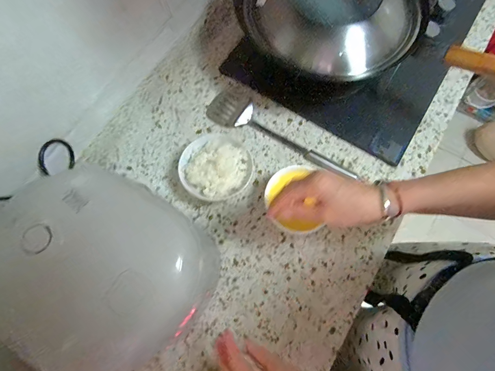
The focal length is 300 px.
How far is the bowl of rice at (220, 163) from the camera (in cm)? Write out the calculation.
Edges: (177, 167), (254, 167)
True span ≈ 14.9 cm
Apparent span = 254 − 177 = 77 px
Distance = focal length × true span ÷ apparent span = 300 × 14.9 ÷ 77 = 58.1 cm
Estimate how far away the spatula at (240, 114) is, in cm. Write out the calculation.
Edges: (205, 113), (361, 179)
True span ≈ 35.4 cm
Apparent span = √((361 − 205)² + (179 − 113)²) = 169 px
Distance = focal length × true span ÷ apparent span = 300 × 35.4 ÷ 169 = 62.8 cm
